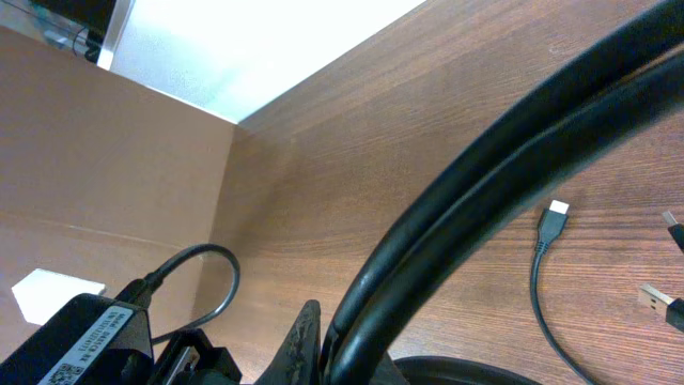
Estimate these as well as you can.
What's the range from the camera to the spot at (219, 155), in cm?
104.5 cm
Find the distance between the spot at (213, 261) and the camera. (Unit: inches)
35.9 in
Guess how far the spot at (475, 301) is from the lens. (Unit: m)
0.368 m
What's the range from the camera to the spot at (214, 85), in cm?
90.2 cm
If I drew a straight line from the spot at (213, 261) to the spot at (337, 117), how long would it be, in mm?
522 mm
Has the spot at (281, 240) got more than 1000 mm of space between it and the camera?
No
